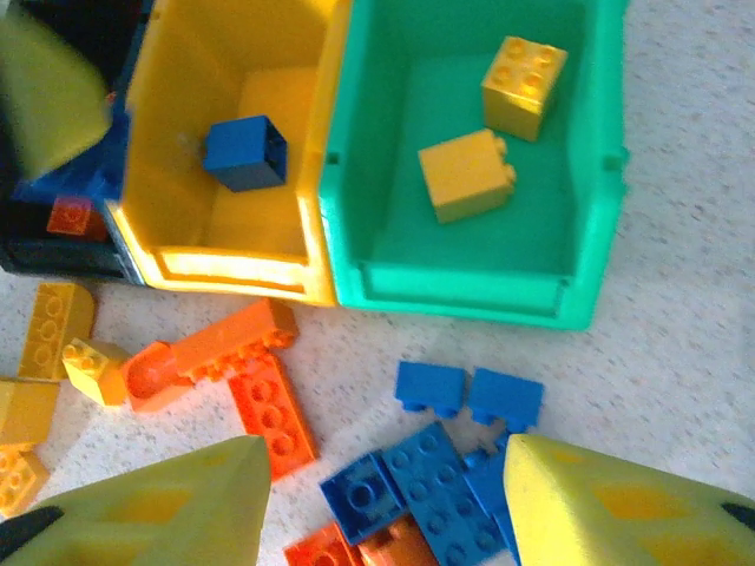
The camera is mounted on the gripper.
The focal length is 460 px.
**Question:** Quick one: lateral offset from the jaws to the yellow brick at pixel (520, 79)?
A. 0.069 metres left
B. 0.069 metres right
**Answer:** B

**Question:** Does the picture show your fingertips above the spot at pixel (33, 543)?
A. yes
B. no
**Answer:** A

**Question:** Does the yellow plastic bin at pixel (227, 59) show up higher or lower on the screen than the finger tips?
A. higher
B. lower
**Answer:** A

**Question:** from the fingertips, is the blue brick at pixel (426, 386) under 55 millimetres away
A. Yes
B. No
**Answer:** B

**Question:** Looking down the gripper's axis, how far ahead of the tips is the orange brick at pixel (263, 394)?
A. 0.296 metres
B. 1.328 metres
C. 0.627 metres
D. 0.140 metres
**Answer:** D

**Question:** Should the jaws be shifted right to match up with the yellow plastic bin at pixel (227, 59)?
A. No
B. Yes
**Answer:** A

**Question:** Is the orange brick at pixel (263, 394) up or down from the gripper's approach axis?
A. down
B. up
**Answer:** A

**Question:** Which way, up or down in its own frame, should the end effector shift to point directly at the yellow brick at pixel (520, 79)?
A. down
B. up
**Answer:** B

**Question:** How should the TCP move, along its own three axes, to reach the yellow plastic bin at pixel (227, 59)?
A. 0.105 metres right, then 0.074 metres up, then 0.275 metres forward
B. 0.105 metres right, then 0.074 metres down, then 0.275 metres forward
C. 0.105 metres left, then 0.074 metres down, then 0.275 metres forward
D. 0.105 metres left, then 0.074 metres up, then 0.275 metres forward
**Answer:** D

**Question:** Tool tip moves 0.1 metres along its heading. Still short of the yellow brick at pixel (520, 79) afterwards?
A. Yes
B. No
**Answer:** A

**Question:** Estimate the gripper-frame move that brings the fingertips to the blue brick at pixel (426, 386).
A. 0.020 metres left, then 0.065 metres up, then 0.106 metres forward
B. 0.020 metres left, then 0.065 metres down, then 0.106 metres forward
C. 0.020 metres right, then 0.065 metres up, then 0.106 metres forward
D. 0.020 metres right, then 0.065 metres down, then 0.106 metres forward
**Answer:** D

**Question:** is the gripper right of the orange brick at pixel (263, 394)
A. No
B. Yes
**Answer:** B

